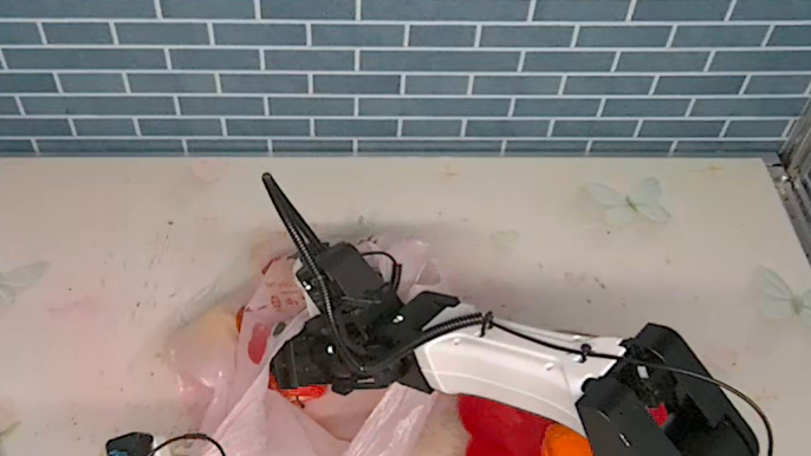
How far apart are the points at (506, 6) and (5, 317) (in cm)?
72.7
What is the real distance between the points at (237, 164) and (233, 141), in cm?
4.0
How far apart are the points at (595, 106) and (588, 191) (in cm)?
11.8
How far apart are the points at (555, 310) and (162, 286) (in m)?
0.490
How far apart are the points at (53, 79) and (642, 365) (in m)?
0.881
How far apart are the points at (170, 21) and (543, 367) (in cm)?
70.1
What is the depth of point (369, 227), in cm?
115.2
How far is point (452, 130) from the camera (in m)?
1.243
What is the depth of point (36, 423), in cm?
97.0
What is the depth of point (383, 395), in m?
0.826
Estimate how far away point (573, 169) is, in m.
1.244
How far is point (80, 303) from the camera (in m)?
1.075
